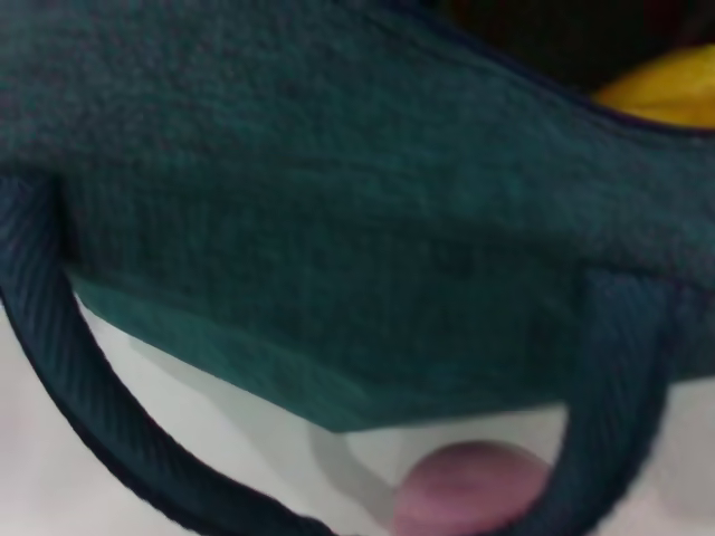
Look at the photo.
Question: What's the camera's distance to the peach located at column 469, row 496? No need to be exact.
Answer: Roughly 223 millimetres.

Question: If I'm looking through this camera, how far away is the spot at pixel column 307, row 491? No need to be exact.
Answer: Roughly 263 millimetres.

Question: Judge whether the spot at pixel column 459, row 476 lies more than 500 millimetres away from the camera.
Answer: No.

Question: From the camera, how far is the spot at pixel column 267, row 469? No need to be exact.
Answer: Roughly 267 millimetres.

Question: So how far away from us is the spot at pixel column 515, row 430 in this picture? No need to be exact.
Answer: Roughly 265 millimetres.

Question: Estimate how far from the lens the spot at pixel column 2, row 439 is. No need to be exact.
Answer: Roughly 274 millimetres.

Question: What's the z-distance of the spot at pixel column 76, row 482 from the camera? No need to be exact.
Answer: Roughly 265 millimetres.

